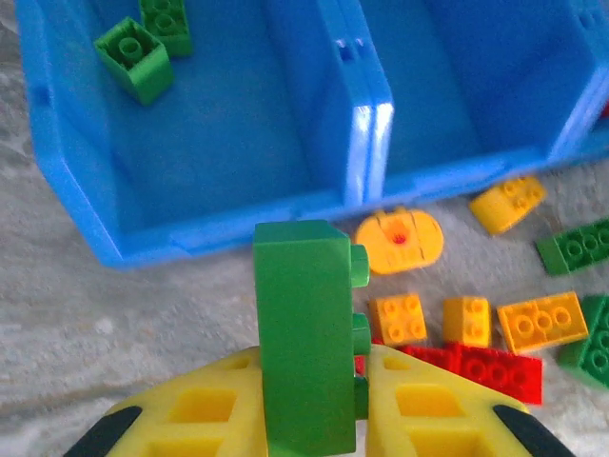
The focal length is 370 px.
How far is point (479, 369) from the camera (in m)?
0.25
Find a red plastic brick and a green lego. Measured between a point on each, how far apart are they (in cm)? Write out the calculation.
Red plastic brick: at (512, 375), depth ≈ 25.6 cm
Green lego: at (134, 56), depth ≈ 24.5 cm
Gap across the image ≈ 33.5 cm
Depth gap = 25.6 - 24.5 = 1.1 cm
Straight-line distance = √(gap across the image² + depth gap²) = √(33.5² + 1.1²) = 33.5 cm
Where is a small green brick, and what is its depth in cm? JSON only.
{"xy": [584, 359], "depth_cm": 27.1}
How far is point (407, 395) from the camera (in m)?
0.07
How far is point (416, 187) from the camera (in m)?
0.24
